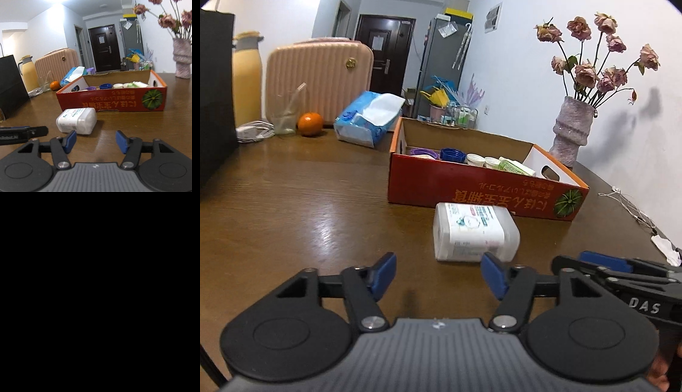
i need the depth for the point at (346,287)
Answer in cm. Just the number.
7.9
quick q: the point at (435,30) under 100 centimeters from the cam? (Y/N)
N
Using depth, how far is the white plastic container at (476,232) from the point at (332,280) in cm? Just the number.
15.0
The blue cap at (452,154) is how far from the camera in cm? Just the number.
46.0
